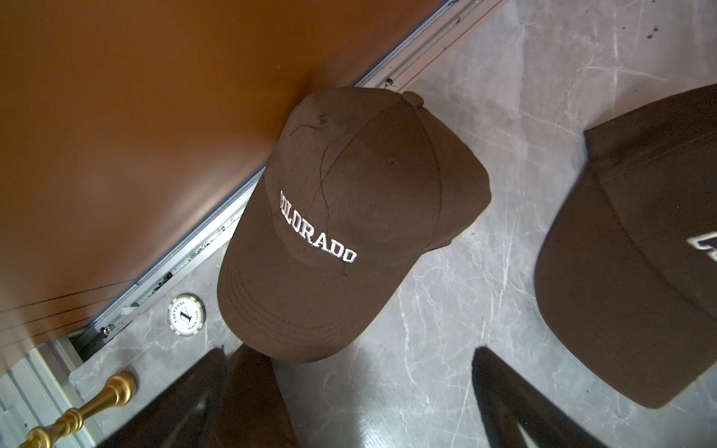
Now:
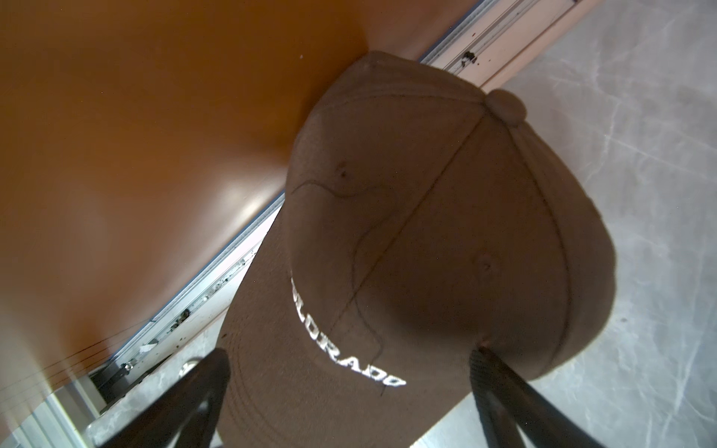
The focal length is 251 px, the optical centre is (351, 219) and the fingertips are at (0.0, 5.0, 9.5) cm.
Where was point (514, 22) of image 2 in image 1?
[414, 62]
